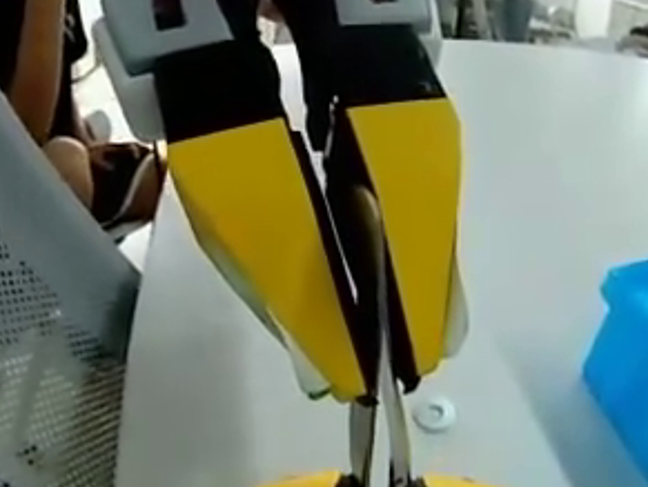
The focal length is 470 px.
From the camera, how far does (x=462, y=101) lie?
449 mm

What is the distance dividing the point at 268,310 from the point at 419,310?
2.4 centimetres

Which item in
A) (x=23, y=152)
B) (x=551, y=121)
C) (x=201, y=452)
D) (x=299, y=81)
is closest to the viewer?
(x=201, y=452)

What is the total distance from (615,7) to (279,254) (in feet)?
13.72

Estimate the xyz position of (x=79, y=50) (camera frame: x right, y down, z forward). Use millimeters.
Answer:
(-508, -393, 812)

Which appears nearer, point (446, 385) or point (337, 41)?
point (337, 41)

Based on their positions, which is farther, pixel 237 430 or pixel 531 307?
pixel 531 307

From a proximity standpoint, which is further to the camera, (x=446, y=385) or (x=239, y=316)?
(x=239, y=316)

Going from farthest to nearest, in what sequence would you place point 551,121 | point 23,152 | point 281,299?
point 551,121 > point 23,152 > point 281,299

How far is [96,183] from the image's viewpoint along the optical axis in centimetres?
82.5

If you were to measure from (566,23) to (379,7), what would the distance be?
3663 millimetres

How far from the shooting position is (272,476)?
152mm

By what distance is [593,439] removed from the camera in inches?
5.90

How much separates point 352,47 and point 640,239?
260 mm

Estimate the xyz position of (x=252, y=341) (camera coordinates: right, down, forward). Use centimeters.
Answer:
(-3.2, 4.3, 20.5)

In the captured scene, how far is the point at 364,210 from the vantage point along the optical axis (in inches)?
3.10

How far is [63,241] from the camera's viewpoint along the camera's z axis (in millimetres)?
215

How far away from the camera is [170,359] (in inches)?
7.78

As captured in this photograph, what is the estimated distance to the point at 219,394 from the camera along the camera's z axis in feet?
0.60

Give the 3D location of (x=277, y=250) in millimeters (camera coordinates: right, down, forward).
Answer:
(-7, 1, 75)

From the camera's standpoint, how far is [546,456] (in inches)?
5.80

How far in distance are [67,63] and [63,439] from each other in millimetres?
838

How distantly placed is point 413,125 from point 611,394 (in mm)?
145
